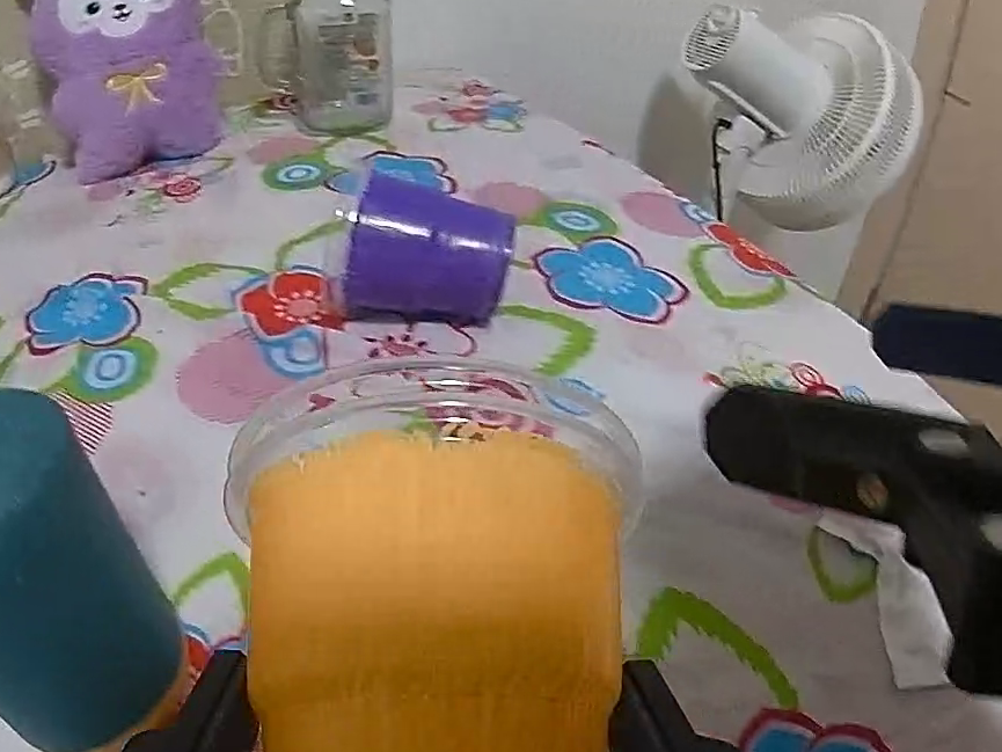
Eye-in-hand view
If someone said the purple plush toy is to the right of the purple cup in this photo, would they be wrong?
yes
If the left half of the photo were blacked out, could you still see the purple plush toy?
no
